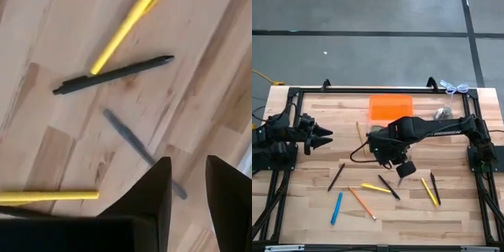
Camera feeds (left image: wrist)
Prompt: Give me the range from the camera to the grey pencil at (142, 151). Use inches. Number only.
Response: 11.6

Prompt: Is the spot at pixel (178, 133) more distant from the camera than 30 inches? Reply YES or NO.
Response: NO

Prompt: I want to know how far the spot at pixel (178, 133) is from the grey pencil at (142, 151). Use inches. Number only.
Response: 2.0

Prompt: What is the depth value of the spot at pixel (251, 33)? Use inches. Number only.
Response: 9.8

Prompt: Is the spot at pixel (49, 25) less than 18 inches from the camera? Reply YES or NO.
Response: YES

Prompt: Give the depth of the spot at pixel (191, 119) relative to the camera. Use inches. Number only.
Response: 11.0

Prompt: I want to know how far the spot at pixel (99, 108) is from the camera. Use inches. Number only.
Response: 11.5

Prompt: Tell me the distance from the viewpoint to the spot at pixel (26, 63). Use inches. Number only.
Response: 11.6

